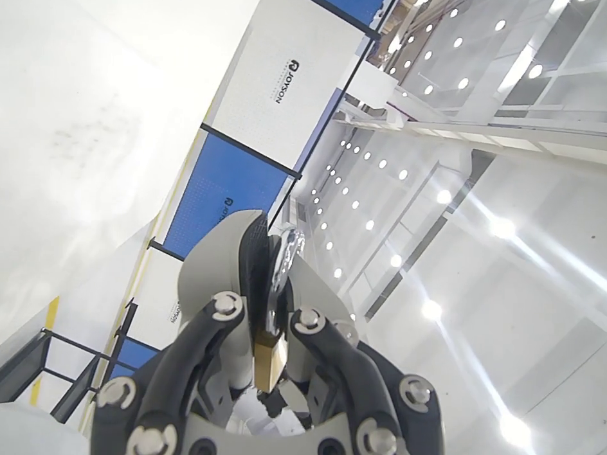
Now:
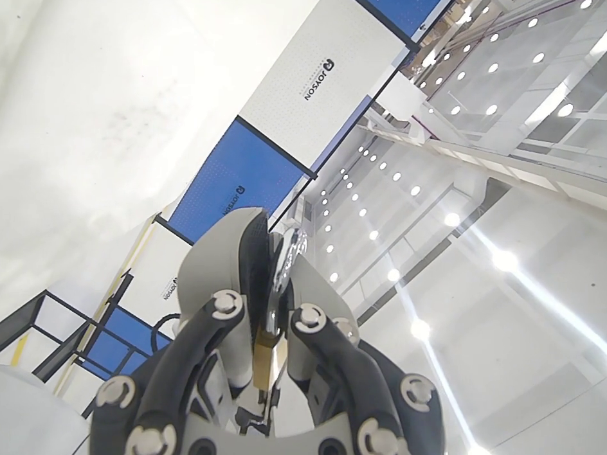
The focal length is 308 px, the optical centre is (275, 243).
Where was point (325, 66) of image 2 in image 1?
[291, 67]
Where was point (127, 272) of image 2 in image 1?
[131, 301]
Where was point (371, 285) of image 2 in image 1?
[376, 275]
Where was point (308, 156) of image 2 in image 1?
[290, 157]
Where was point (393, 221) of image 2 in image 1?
[386, 208]
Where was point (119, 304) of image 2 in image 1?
[128, 334]
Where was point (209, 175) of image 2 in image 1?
[197, 192]
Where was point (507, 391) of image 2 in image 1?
[527, 356]
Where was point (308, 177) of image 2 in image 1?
[293, 177]
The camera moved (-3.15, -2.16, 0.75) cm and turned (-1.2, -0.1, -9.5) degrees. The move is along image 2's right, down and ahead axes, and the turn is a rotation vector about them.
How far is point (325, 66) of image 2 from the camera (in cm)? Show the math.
Match in image 1: (291, 67)
Lens distortion: small
Without the rotation = (291, 67) rotated by (1.2, 0.1, 9.5) degrees = (321, 64)
Disparity in x = 321 − 325 = -4 px, too small to triangulate
Depth ≈ 305.0 cm
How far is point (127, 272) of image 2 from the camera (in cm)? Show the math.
Match in image 1: (131, 301)
Lens distortion: small
Without the rotation = (131, 301) rotated by (1.2, 0.1, 9.5) degrees = (125, 270)
Disparity in x = 125 − 127 = -2 px, too small to triangulate
Depth ≈ 502.6 cm
